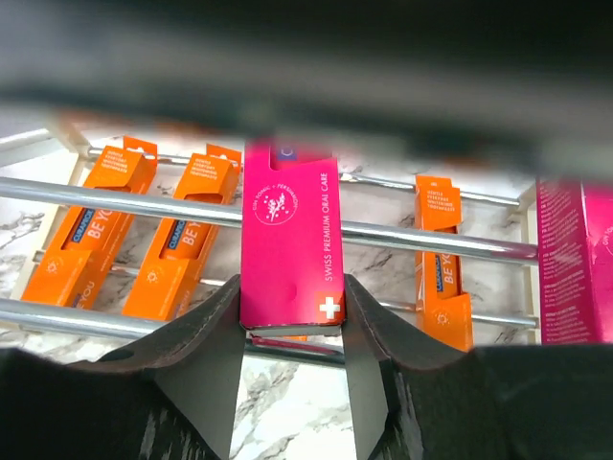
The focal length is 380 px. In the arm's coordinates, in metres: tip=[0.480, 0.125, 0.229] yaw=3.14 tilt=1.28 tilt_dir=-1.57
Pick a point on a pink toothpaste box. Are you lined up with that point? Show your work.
Pink toothpaste box: pixel (292, 283)
Where the gripper would land, going straight down: (293, 281)
Gap right in the picture ≈ 0.000 m
Gap up in the picture ≈ -0.007 m
Picture right, in the arm's axes = (cos(yaw), sin(yaw)) = (cos(3.14), sin(3.14)) = (-1.000, 0.002)
Picture up, in the arm's axes = (-sin(yaw), cos(yaw)) = (-0.002, -1.000)
Move = gap right × picture right + gap up × picture up = 0.000 × (-1.000, 0.002) + (-0.007) × (-0.002, -1.000) = (0.000, 0.007) m
Target = tip + move = (0.480, 0.125) + (0.000, 0.007) = (0.480, 0.132) m
Distance to move = √(0.000² + 0.007²) = 0.007 m
Lined up (within 0.02 m)? 0.007 < 0.02, so yes
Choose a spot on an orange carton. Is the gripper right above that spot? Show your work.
Orange carton: pixel (69, 277)
Where the gripper would land, going straight down: (293, 281)
Gap right in the picture ≈ -0.185 m
Gap up in the picture ≈ 0.045 m
Picture right, in the arm's axes = (cos(yaw), sin(yaw)) = (cos(3.14), sin(3.14)) = (-1.000, 0.002)
Picture up, in the arm's axes = (-sin(yaw), cos(yaw)) = (-0.002, -1.000)
Move = gap right × picture right + gap up × picture up = -0.185 × (-1.000, 0.002) + 0.045 × (-0.002, -1.000) = (0.185, -0.045) m
Target = tip + move = (0.480, 0.125) + (0.185, -0.045) = (0.665, 0.080) m
Distance to move = √(0.185² + (-0.045)²) = 0.190 m
Lined up (within 0.02 m)? 0.190 ≥ 0.02, so no
